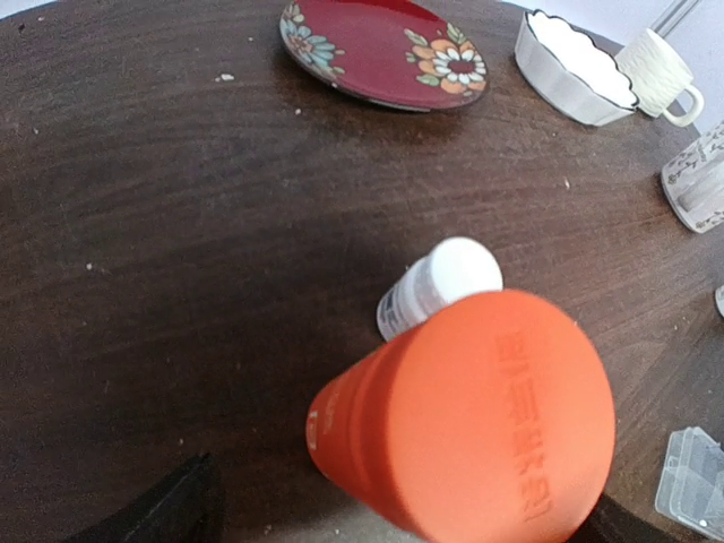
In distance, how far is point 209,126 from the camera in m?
0.19

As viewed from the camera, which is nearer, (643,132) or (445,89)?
(445,89)

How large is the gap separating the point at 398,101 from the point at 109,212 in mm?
172

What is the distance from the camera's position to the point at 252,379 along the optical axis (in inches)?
5.91

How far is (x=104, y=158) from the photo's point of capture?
0.539ft

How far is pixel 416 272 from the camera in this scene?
0.14 metres

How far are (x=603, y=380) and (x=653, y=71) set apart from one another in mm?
486

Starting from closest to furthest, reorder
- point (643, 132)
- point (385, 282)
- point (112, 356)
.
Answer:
1. point (112, 356)
2. point (385, 282)
3. point (643, 132)

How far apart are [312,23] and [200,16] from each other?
90 mm

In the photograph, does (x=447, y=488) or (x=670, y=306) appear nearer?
(x=447, y=488)

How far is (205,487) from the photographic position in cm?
8.2

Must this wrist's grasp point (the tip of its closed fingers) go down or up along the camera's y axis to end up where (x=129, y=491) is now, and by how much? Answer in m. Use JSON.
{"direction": "down", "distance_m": 0.032}

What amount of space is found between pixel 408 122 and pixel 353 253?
10.6 cm

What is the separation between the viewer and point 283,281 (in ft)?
0.56

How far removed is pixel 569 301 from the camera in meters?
0.21

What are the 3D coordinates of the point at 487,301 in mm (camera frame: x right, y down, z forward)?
(21, 3, 66)

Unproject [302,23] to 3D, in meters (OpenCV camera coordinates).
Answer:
(-0.050, -0.187, 0.228)

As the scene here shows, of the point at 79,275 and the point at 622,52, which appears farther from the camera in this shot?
the point at 622,52

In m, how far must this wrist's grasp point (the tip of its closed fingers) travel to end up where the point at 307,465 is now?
0.06

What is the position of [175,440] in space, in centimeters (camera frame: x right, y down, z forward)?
(-8.0, 6.4, 13.1)

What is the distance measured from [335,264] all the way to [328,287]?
0.01m

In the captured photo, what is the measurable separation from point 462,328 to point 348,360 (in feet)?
0.35

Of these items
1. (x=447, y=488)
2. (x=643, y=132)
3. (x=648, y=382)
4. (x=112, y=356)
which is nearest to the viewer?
(x=447, y=488)

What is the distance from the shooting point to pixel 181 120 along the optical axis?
0.608ft

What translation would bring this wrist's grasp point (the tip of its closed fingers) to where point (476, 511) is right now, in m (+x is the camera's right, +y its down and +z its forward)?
(0.016, -0.016, -0.041)

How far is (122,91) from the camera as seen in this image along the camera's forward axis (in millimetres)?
182

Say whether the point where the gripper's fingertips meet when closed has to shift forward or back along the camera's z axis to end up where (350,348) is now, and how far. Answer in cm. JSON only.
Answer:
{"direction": "forward", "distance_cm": 7.3}
